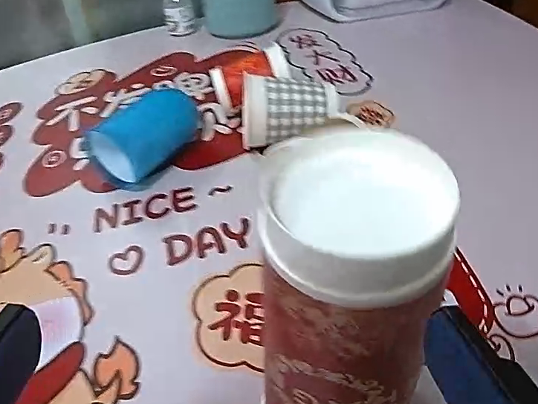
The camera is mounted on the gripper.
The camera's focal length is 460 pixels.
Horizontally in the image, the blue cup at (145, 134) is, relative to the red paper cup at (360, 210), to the left.
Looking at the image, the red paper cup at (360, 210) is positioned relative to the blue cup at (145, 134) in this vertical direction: down.
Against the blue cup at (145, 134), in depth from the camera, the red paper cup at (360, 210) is closer.
